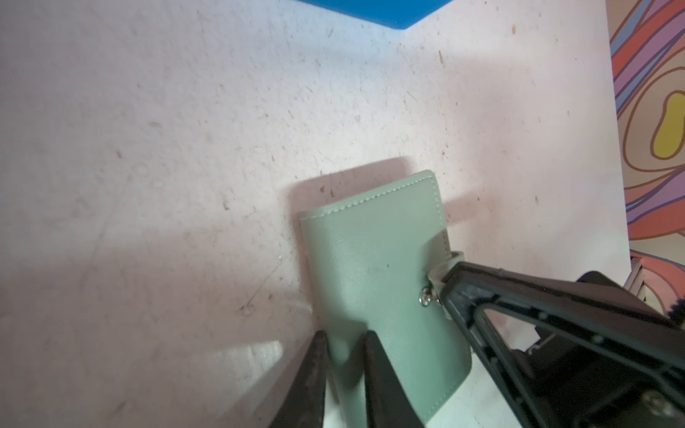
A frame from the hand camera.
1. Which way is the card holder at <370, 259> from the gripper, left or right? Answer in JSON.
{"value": "right"}
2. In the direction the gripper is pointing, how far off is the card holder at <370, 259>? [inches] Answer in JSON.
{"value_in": 0.6}
